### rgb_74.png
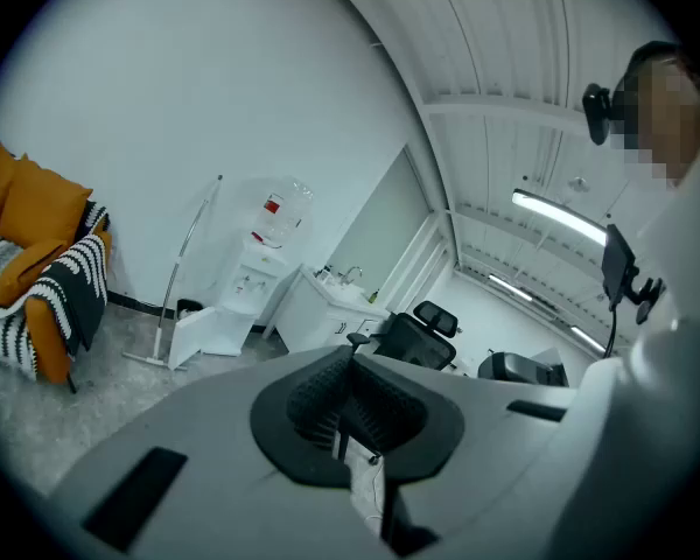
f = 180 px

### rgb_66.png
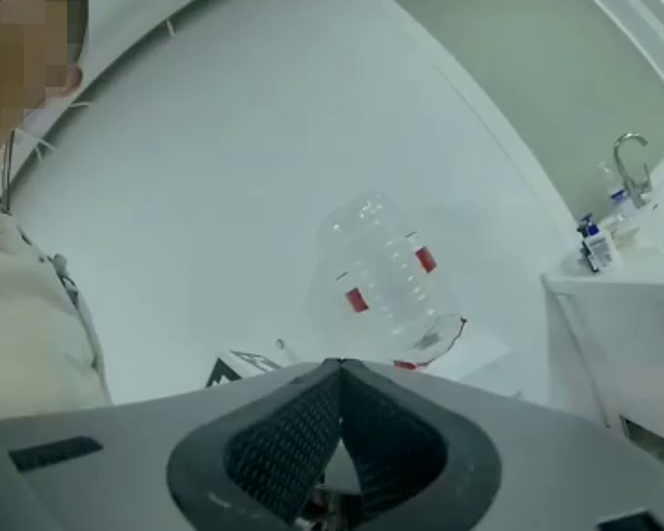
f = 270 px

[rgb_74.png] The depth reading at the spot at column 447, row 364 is 108 centimeters.
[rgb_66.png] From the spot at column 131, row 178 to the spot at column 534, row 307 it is 168 centimeters.
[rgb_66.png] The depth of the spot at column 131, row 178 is 103 centimeters.
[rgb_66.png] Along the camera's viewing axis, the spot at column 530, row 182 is 80 centimeters out.
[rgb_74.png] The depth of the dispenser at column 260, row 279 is 104 centimeters.
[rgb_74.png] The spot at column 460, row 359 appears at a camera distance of 429 centimeters.
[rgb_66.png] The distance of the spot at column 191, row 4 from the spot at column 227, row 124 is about 93 centimeters.
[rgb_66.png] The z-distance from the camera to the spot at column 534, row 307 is 80 centimeters.
